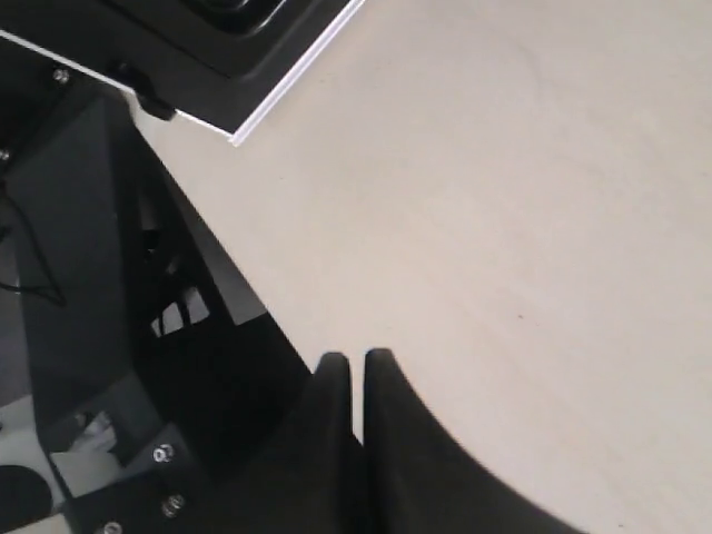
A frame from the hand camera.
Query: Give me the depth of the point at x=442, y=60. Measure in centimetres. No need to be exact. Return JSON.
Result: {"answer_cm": 30}
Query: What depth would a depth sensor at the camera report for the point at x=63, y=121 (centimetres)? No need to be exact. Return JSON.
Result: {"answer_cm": 39}
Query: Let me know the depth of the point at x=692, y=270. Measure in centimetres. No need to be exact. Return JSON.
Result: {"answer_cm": 24}
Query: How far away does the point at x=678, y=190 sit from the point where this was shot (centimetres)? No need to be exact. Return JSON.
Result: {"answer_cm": 25}
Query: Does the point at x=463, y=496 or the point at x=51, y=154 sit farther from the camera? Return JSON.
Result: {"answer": "point at x=51, y=154"}
